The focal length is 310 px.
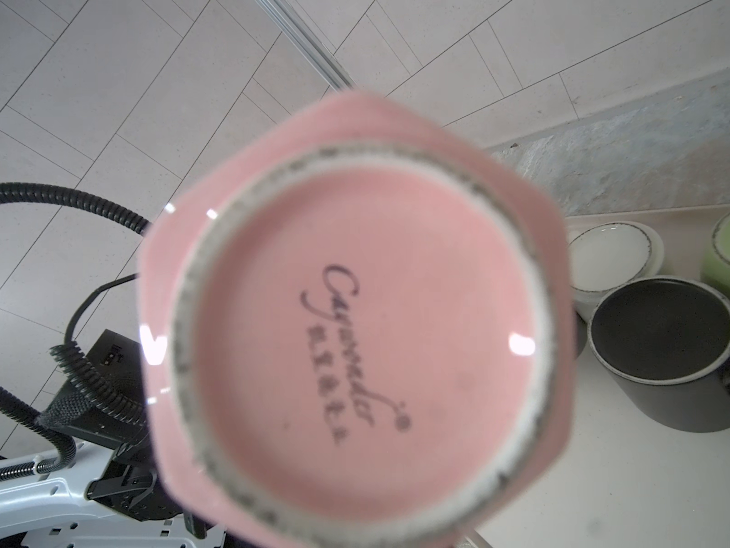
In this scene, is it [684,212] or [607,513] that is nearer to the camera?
[607,513]

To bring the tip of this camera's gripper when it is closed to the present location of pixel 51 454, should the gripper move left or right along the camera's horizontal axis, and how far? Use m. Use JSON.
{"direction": "left", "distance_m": 0.284}

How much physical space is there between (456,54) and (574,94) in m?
0.21

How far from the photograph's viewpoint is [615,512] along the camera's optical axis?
23.7 centimetres

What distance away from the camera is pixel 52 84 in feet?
1.79

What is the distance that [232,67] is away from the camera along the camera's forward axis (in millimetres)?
663

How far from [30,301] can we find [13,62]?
0.36 meters

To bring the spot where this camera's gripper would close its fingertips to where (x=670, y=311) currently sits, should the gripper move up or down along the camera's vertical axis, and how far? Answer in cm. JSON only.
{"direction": "up", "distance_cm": 3.2}

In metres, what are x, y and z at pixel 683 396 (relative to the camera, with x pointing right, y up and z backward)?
(0.210, -0.075, -0.191)

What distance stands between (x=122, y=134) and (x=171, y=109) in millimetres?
96

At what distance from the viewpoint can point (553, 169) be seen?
49.2cm

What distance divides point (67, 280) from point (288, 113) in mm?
522

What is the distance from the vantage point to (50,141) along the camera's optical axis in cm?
54.9

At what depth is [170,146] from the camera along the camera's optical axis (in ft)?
2.05

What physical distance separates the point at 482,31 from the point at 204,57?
0.52 meters

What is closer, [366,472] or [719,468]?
[366,472]

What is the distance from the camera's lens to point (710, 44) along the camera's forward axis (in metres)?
0.38

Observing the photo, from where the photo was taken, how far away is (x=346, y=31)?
0.65 metres

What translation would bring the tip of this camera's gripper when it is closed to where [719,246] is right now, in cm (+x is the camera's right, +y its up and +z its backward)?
(23.2, 7.4, -10.7)

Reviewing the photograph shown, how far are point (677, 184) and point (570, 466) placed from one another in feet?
1.02

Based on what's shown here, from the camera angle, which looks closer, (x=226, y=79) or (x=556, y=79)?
(x=556, y=79)

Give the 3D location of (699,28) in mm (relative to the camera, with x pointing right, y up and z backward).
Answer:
(395, 269, -374)

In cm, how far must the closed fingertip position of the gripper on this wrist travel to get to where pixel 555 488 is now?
29.1

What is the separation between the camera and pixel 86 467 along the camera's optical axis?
253 millimetres

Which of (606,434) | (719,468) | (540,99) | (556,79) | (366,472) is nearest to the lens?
(366,472)

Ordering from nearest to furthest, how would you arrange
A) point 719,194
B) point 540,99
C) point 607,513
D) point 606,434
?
1. point 607,513
2. point 606,434
3. point 719,194
4. point 540,99

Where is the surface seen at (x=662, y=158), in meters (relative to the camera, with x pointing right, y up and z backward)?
(0.359, 0.129, -0.370)
